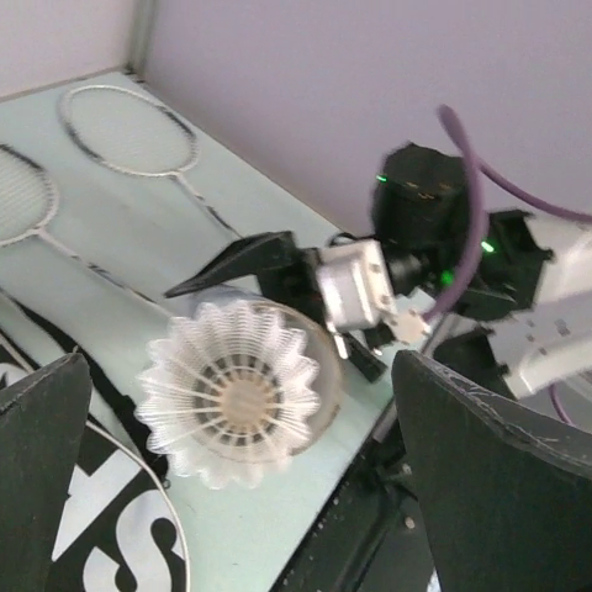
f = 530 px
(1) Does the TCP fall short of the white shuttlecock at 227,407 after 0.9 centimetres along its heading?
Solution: Yes.
